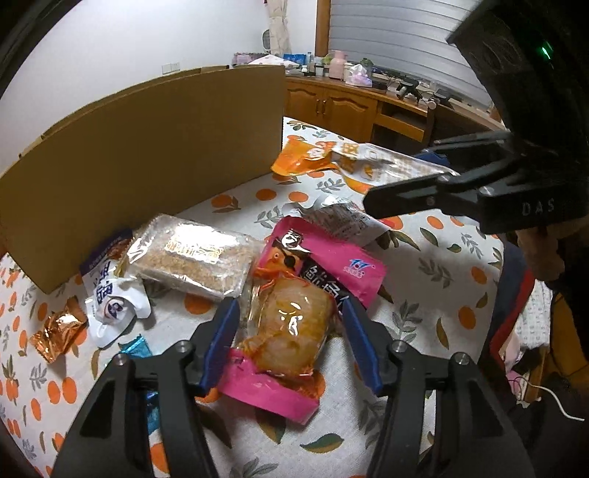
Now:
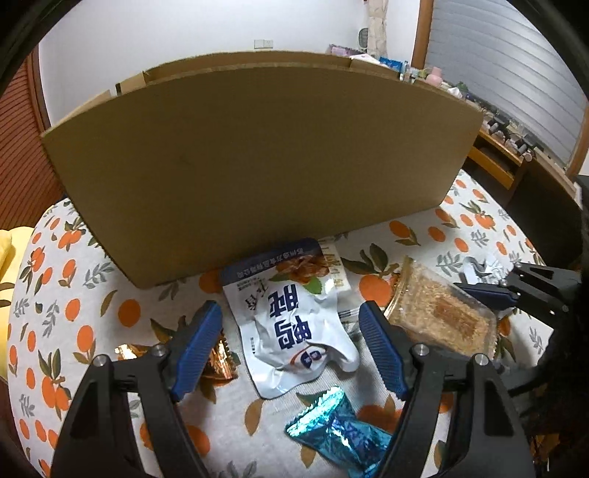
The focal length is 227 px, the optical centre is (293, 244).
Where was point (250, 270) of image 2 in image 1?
[95, 261]
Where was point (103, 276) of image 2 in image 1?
[30, 294]
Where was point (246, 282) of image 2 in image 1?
[94, 270]
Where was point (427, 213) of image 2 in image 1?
[262, 179]
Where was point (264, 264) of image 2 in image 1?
[102, 254]
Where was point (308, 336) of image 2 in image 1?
[110, 292]
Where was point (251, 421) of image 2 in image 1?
[94, 366]
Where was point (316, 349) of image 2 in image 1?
[115, 301]
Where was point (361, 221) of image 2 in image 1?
[177, 204]
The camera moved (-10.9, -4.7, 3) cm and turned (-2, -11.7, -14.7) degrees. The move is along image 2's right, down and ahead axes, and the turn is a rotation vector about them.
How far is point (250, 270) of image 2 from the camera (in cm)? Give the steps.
In image 1: (95, 261)
Lens distortion: too large to triangulate
Depth by eye: about 14.1 cm
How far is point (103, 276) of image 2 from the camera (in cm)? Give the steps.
In image 1: (30, 294)
Lens distortion: too large to triangulate
Depth by eye: about 13.5 cm
